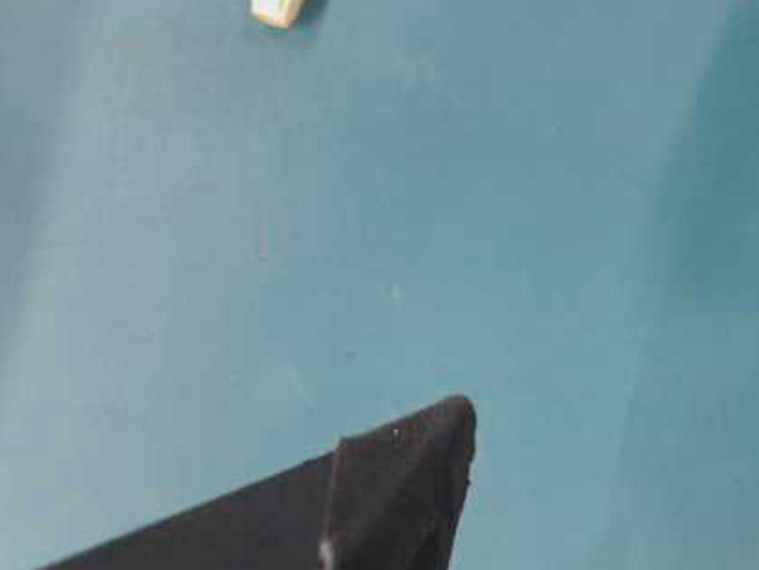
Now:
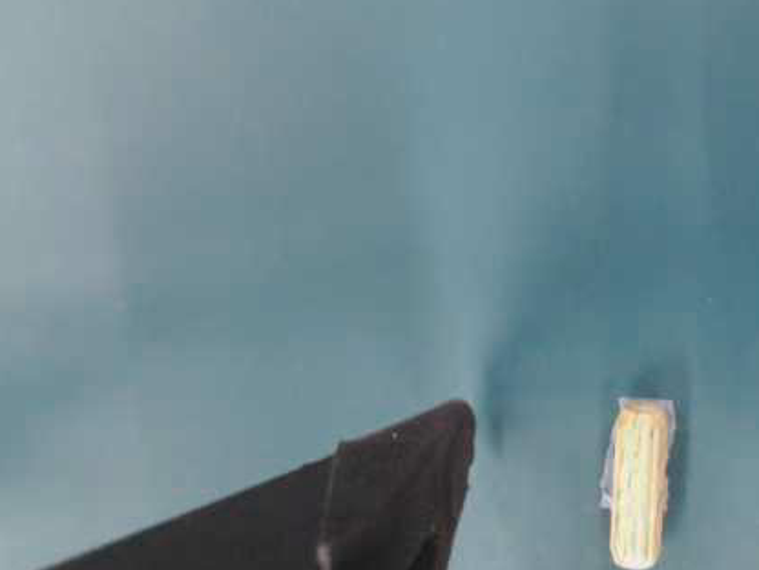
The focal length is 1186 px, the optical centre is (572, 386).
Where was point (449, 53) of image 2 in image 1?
out of view
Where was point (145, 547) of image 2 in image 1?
on the gripper
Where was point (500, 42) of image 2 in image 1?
out of view
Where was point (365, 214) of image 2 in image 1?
out of view
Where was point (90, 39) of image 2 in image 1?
out of view
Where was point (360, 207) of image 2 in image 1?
out of view
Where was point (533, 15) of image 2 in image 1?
out of view
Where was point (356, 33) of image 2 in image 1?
out of view
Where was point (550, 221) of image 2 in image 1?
out of view
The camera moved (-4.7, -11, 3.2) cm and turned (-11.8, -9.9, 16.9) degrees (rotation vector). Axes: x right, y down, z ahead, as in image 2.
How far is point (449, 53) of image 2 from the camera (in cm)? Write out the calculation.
Same point in image 1: out of view, so can't triangulate
Estimated depth ≈ 14.7 cm
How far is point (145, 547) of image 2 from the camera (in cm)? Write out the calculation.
Same point in image 1: it moves with the camera, so can't triangulate
Estimated depth ≈ 9.2 cm
